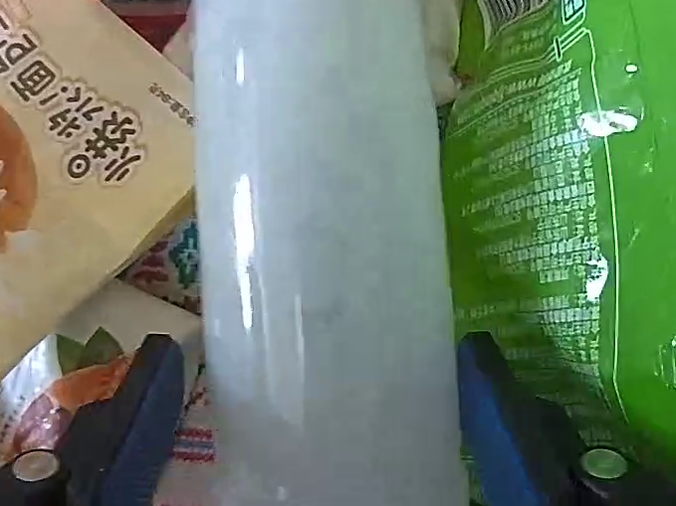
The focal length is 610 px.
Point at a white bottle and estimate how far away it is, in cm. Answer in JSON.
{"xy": [319, 203], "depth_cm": 9.6}
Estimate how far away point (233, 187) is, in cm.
10.2
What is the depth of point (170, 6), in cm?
17.2
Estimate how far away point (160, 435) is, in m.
0.093
